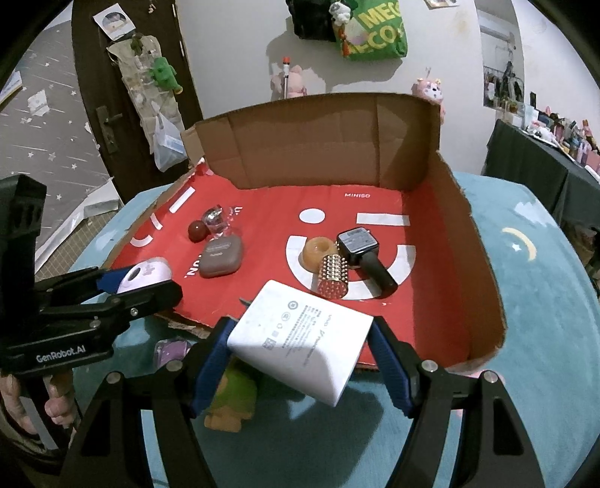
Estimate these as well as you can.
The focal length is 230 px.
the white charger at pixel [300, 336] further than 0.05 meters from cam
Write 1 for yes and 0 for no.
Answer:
1
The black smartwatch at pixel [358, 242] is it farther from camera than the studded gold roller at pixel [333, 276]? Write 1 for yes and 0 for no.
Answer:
1
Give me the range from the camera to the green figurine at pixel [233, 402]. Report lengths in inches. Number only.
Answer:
4.6
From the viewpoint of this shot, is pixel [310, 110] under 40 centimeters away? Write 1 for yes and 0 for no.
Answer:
1
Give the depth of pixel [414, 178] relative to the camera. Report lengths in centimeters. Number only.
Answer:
27.9
